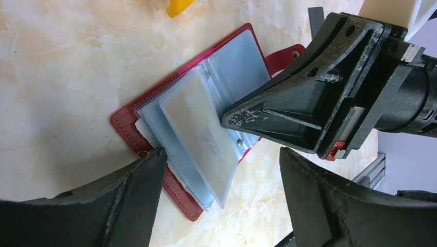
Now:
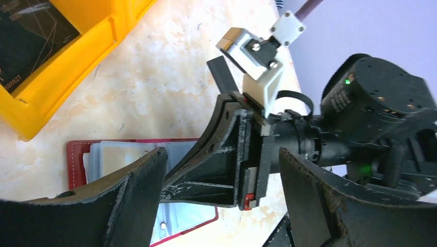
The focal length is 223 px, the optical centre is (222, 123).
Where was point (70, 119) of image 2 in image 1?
[193, 18]
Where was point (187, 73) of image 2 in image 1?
[290, 13]
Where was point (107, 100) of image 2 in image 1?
[224, 12]
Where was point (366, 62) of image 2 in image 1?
moved
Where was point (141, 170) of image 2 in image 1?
on the gripper
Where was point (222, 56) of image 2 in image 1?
[322, 7]
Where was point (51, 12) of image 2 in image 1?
out of view
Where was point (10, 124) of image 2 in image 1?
out of view
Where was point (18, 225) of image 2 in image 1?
on the gripper
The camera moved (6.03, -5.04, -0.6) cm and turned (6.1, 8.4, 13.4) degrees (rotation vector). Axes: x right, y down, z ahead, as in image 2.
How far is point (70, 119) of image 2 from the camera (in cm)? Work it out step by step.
Match in image 1: (193, 18)
Lens distortion: small
With the camera's turn undone = (193, 18) rotated by (-6.1, -8.4, -13.4) degrees = (140, 55)
Parallax in x = 140 - 70 = 70 px
Pixels from centre = 140 - 222 = -82 px
Depth = (focal length × move right - pixels from centre × move ahead) / parallax = (223 × 6.03 - (-82) × (-0.6)) / 70 = (1344.69 - 49.2) / 70 = 1295.49 / 70 = 18.5 cm
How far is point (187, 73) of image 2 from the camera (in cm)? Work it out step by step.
Match in image 1: (290, 13)
Lens distortion: small
With the camera's turn undone = (290, 13) rotated by (-6.1, -8.4, -13.4) degrees = (231, 35)
Parallax in x = 231 - 187 = 44 px
Pixels from centre = 231 - 222 = 9 px
Depth = (focal length × move right - pixels from centre × move ahead) / parallax = (223 × 6.03 - 9 × (-0.6)) / 44 = (1344.69 - (-5.4)) / 44 = 1350.09 / 44 = 30.7 cm
